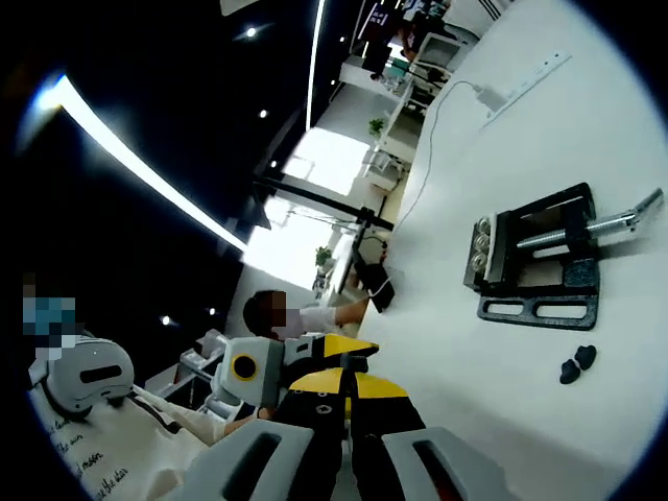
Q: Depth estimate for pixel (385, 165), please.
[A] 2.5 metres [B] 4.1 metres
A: B
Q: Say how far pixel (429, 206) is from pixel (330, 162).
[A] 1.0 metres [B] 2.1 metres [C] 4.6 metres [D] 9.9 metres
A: C
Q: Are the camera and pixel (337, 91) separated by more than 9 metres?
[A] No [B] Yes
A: A
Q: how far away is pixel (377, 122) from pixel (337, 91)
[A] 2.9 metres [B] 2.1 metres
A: B
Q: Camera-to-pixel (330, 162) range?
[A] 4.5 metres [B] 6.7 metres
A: A
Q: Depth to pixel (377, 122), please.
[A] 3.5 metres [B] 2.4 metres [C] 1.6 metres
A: A
